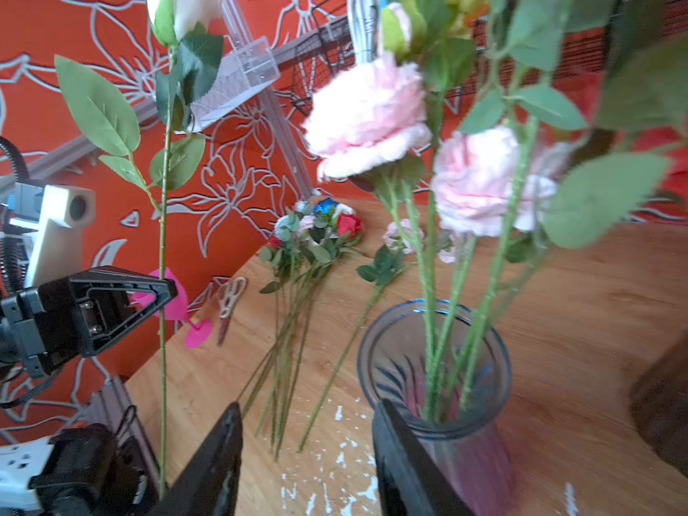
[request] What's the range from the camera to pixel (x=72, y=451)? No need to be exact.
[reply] ~348 millimeters
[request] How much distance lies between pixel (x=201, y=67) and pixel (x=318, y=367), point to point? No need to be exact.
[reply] ~434 millimeters
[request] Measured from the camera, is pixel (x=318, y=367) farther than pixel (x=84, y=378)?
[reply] nope
